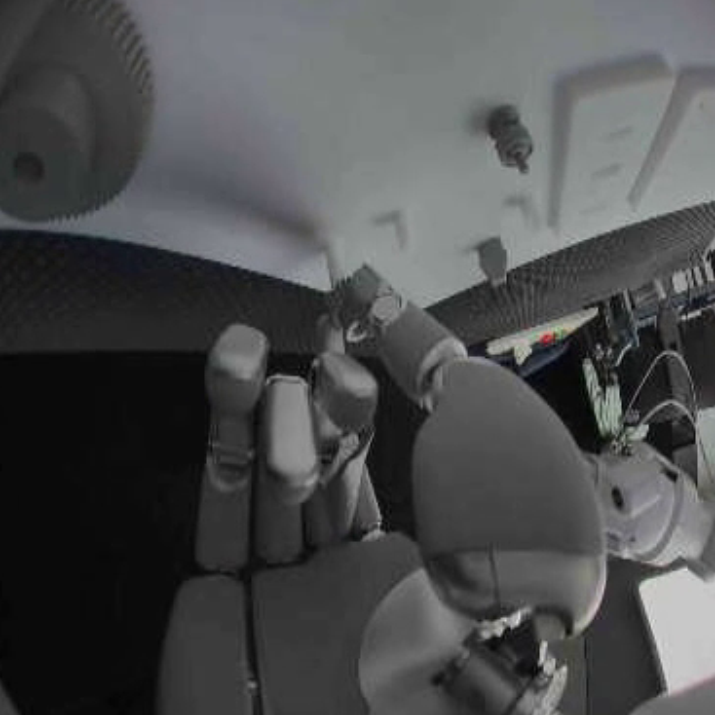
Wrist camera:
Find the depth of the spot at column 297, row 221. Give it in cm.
Approximately 11.8cm
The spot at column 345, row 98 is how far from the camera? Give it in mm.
Approximately 69mm
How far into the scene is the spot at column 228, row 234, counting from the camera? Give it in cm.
Approximately 11.2cm
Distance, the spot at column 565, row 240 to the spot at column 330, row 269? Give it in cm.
Approximately 19.5cm
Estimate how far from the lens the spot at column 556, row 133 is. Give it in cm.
Approximately 7.7cm
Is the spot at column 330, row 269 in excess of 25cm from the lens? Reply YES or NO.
NO
